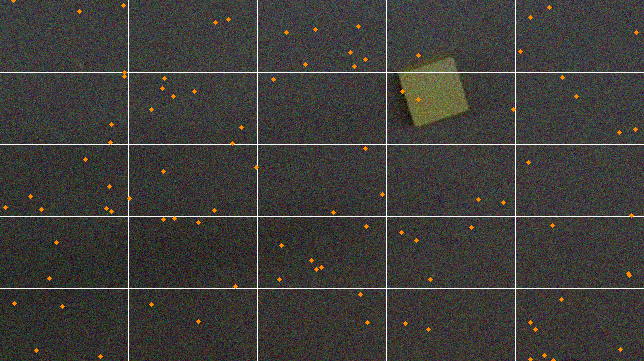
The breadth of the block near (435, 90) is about 5 cm.
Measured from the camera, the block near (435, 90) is 62 cm away.
